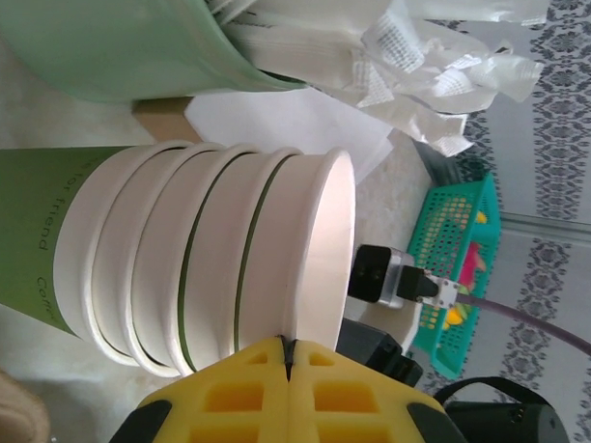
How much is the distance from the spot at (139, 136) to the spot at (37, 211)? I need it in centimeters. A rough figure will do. ~14 cm
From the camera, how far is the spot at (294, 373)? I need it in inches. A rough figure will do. ~3 in
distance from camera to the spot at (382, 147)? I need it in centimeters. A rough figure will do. ~42 cm
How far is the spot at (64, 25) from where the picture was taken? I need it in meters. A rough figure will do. ~0.16 m
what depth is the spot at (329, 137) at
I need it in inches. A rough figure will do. ~14 in
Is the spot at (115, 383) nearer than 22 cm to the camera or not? no
